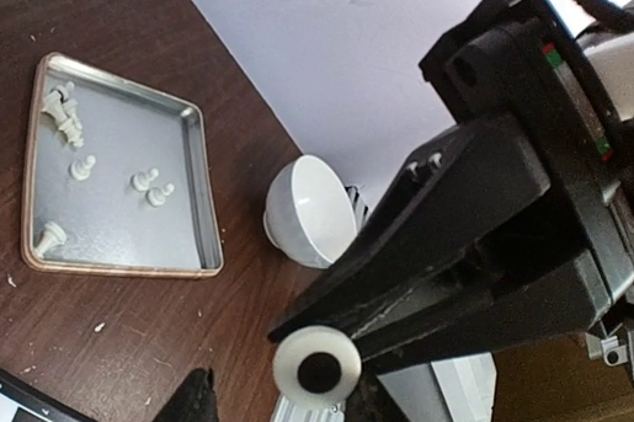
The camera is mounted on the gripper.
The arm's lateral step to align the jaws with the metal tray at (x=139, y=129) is 12.6 cm to the left.
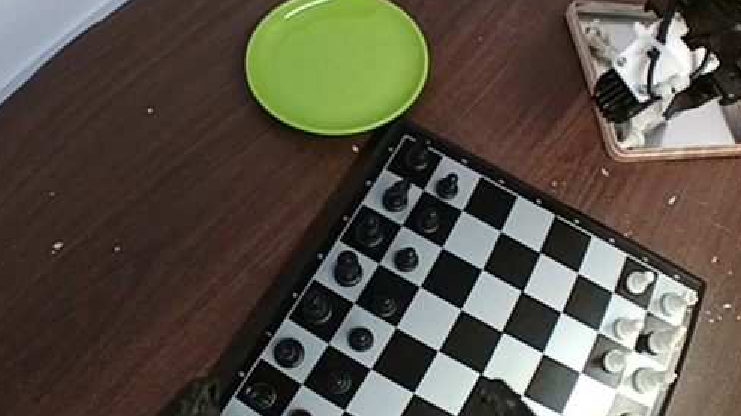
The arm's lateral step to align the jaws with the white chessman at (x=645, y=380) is 20.8 cm to the right.
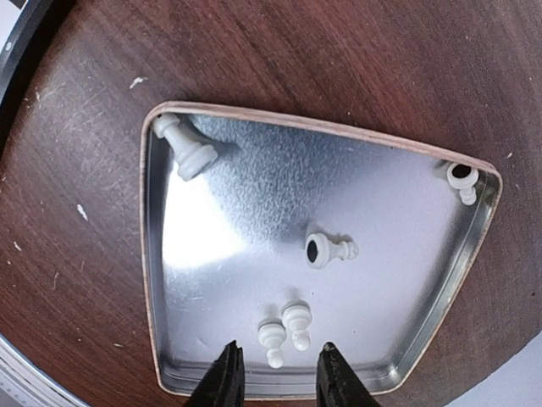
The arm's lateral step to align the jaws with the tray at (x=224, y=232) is 2.5 cm to the left.
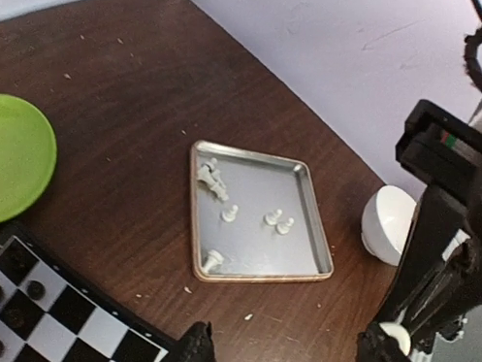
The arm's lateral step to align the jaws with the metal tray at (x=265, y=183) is 2.7 cm to the left.
